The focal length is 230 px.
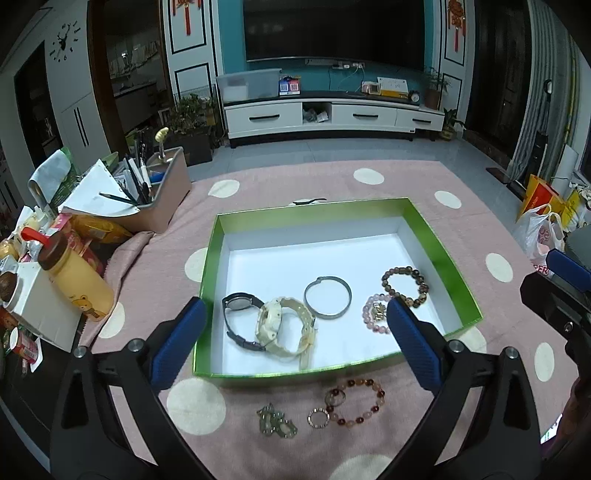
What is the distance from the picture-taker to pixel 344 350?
222 mm

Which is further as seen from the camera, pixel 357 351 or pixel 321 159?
pixel 321 159

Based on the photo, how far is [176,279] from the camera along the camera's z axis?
0.981ft

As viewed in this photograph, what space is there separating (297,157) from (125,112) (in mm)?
2426

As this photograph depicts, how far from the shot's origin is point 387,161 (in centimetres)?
52.2

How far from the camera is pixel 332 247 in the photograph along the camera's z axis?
1.092 feet

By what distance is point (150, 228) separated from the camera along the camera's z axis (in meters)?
0.36

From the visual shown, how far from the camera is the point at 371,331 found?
0.23m

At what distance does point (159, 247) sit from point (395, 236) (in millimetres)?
400

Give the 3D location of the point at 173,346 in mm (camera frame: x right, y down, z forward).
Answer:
(-47, 44, 71)

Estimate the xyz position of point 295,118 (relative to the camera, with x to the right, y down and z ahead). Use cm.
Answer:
(-0.1, -90.5, 161.6)

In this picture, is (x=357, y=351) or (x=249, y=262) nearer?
(x=357, y=351)

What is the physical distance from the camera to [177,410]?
16.6 cm

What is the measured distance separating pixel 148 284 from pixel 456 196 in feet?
2.11

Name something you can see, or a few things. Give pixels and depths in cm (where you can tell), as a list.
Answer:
- black watch [240, 321]: 25.1 cm
- plain metal bangle [328, 297]
- small beaded ring [318, 418]
- cream watch [284, 326]
- brown bead bracelet [404, 286]
- shallow green box [212, 254]: 25.1 cm

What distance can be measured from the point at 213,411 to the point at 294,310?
0.495 ft

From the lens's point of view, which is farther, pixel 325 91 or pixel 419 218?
pixel 325 91

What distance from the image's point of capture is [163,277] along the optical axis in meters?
0.30
